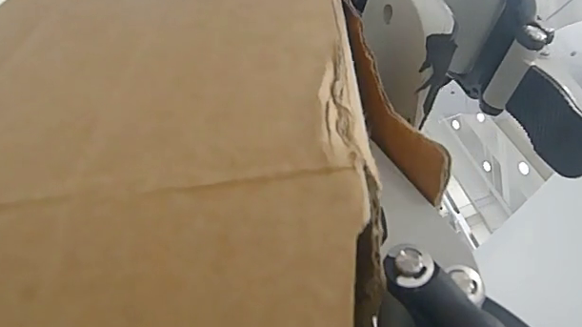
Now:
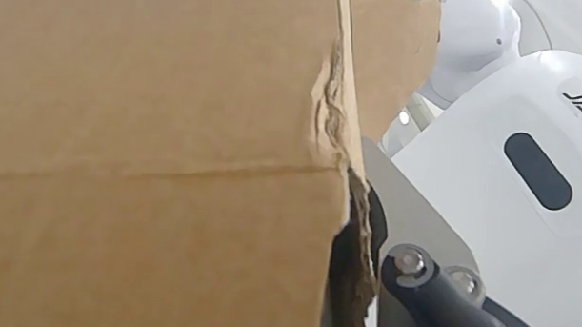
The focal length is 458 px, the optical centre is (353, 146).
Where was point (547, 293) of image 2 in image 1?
out of view
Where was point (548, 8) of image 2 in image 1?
out of view
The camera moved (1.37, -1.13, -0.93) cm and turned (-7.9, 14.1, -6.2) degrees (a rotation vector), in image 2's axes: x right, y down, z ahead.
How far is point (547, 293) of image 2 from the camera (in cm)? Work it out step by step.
Match in image 1: out of view, so can't triangulate
Depth by eye ≈ 30.0 cm
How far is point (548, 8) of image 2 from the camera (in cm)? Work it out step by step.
Match in image 1: out of view, so can't triangulate
Depth by eye ≈ 485.6 cm
